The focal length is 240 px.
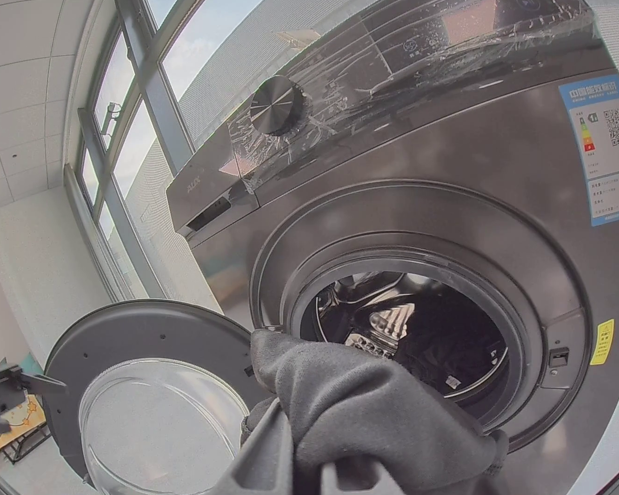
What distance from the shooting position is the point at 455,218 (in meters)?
0.19

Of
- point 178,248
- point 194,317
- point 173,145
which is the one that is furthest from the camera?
point 178,248

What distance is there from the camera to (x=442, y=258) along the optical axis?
0.690ft

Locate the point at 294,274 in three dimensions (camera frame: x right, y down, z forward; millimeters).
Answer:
(-19, 35, 314)

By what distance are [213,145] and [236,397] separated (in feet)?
1.25

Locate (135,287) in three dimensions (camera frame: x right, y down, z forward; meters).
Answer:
(-2.257, 0.481, 2.650)

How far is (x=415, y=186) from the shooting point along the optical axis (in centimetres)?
19.9

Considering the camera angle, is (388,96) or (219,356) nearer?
(388,96)

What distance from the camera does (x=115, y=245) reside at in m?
2.65

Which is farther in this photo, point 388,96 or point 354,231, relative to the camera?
point 354,231

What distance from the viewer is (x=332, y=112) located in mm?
201

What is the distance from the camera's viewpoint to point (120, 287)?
2.84 metres

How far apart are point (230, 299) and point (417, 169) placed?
353mm

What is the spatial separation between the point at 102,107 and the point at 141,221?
1.23m

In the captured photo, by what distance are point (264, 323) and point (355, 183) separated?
0.905ft

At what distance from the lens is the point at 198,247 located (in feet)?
1.31

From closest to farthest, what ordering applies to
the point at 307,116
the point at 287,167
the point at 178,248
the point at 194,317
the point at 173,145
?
1. the point at 307,116
2. the point at 287,167
3. the point at 194,317
4. the point at 173,145
5. the point at 178,248

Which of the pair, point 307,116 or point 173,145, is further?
point 173,145

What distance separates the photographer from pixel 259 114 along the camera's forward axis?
231 mm

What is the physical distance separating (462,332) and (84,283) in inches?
157.90

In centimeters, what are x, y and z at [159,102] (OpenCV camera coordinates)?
(-89.0, -90.0, 119.9)

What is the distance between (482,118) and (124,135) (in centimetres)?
247.8

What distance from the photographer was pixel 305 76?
208mm
